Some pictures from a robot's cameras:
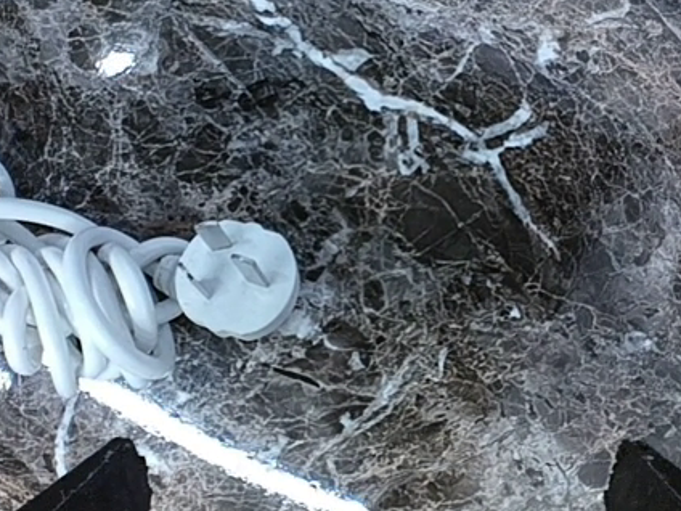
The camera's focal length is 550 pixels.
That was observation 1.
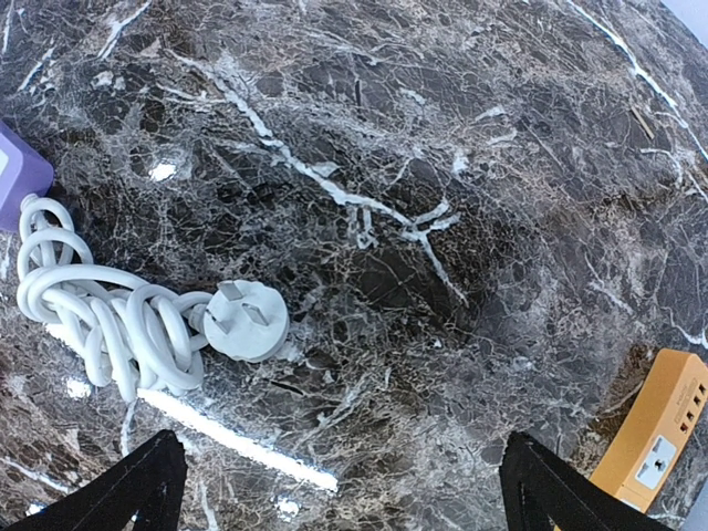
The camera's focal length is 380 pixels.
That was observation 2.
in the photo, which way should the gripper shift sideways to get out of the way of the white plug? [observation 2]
right
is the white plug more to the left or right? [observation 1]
left
